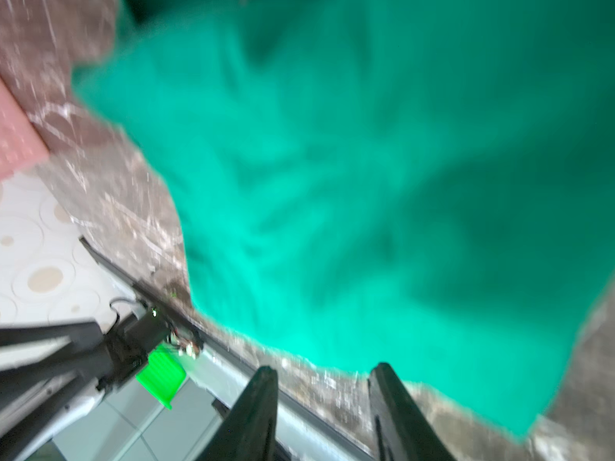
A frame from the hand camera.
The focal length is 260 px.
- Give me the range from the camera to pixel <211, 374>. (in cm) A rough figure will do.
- The camera is 66 cm from pixel <211, 374>.
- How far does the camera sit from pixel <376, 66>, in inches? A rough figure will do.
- 3 in, roughly.
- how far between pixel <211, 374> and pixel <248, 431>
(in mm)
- ~688 mm
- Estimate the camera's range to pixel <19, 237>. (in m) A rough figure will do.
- Maybe 0.57 m.
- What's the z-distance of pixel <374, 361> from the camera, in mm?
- 138 mm or so.
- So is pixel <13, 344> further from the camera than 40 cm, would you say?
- No
